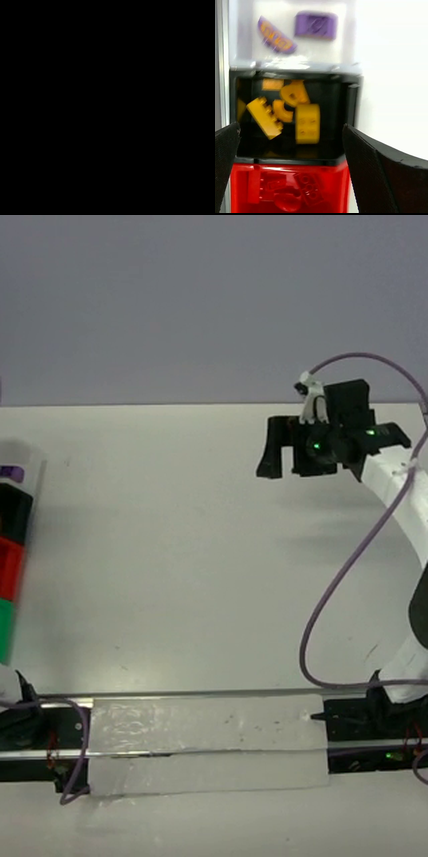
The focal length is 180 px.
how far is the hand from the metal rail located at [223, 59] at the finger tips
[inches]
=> 7.9 inches
